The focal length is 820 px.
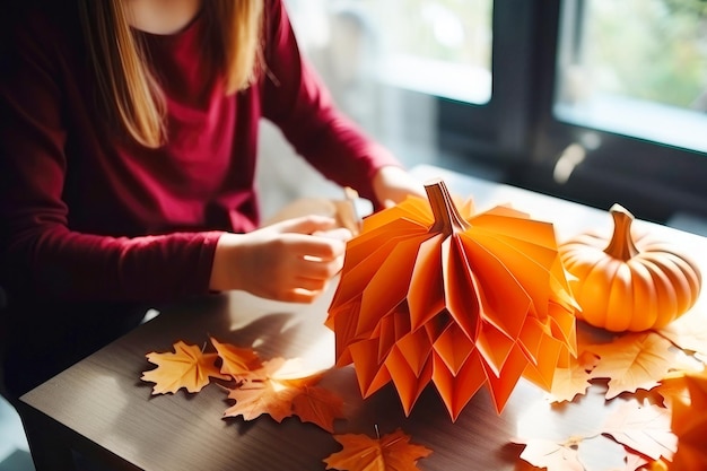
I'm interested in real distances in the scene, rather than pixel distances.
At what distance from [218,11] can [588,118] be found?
0.65 meters

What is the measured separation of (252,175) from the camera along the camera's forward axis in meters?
1.05

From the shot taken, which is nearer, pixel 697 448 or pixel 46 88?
pixel 697 448

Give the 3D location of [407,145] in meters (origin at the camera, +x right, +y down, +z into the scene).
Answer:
(0.09, -0.16, 1.42)

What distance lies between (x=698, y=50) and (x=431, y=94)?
1.44 feet

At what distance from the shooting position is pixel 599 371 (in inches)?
26.9

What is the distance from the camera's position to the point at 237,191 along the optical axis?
104 centimetres

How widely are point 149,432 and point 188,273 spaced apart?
173 mm

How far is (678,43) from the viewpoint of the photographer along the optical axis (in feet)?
3.89

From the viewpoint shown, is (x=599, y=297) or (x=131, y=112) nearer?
(x=599, y=297)

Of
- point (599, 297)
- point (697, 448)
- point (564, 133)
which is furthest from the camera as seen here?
point (564, 133)

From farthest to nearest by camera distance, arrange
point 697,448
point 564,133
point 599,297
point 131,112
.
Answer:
1. point 564,133
2. point 131,112
3. point 599,297
4. point 697,448

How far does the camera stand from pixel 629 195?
128 centimetres

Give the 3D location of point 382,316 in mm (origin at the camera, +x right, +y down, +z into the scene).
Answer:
(23, 64, 641)

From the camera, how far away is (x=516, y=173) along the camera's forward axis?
1404 mm

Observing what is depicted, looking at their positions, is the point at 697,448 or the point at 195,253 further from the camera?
the point at 195,253

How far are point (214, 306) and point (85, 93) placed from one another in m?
0.27

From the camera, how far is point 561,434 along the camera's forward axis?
0.63m

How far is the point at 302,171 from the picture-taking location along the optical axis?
146cm

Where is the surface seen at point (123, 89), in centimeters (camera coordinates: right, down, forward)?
(-24, -15, 85)

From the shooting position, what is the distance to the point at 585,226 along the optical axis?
88 centimetres

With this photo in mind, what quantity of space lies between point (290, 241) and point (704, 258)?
415mm

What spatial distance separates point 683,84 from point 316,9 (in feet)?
1.89
